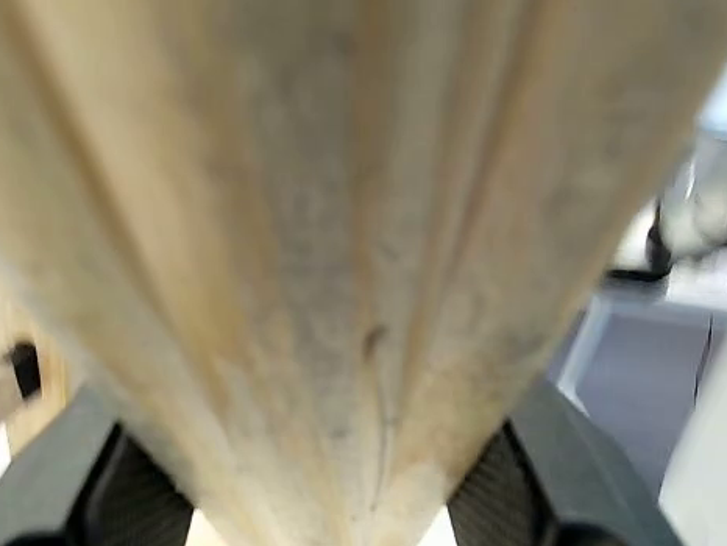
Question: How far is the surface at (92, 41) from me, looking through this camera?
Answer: 30 millimeters

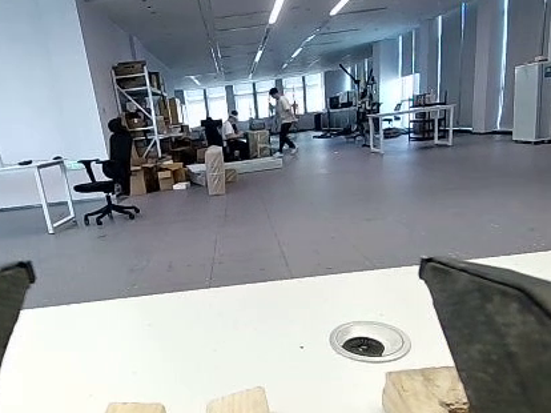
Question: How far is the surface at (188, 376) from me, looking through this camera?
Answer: 301 millimeters

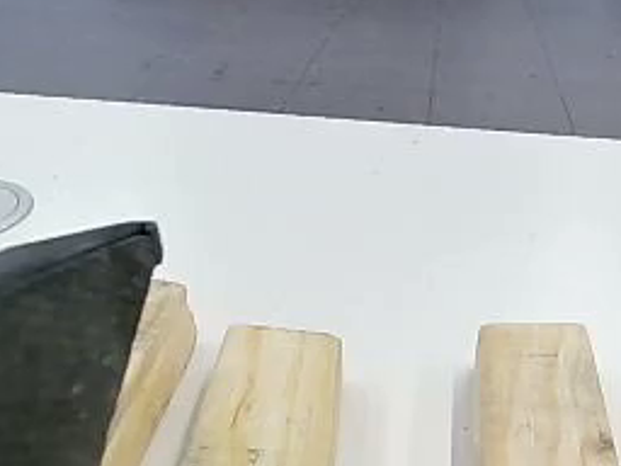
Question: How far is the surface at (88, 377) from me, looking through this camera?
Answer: 88 millimeters

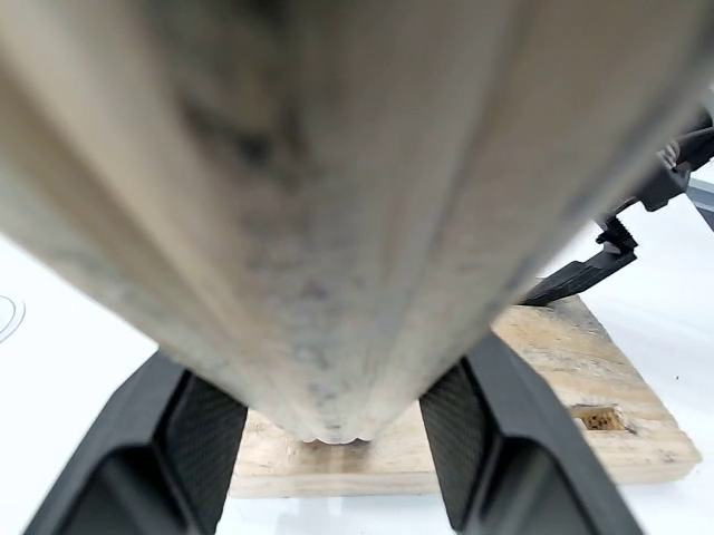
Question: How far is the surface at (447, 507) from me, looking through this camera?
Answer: 70 millimeters

